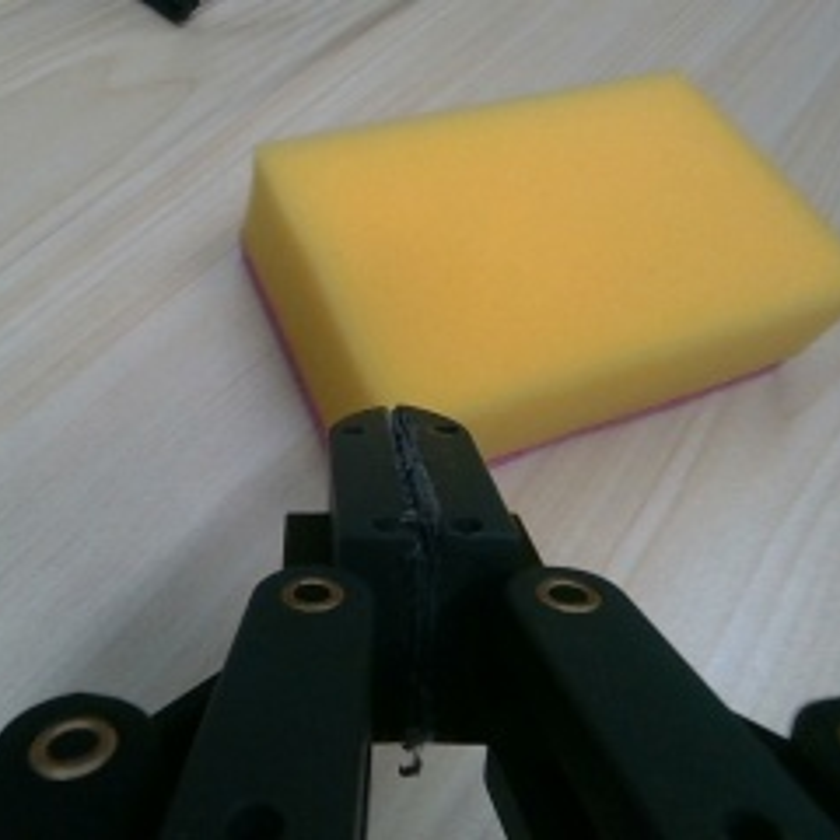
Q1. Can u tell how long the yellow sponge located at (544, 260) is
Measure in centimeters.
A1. 11.7cm

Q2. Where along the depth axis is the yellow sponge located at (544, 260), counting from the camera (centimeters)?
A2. 14.6cm

